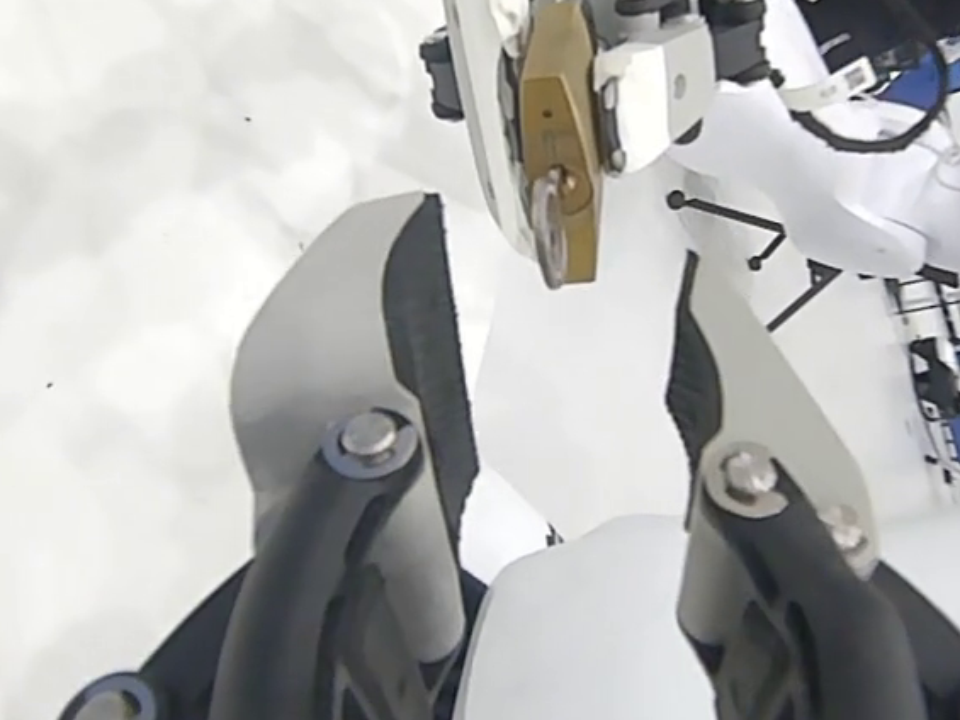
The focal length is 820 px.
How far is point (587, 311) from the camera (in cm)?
198.8
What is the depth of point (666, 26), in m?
0.185
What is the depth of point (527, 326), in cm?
173.2
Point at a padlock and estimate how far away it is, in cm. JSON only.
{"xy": [556, 118], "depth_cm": 13.9}
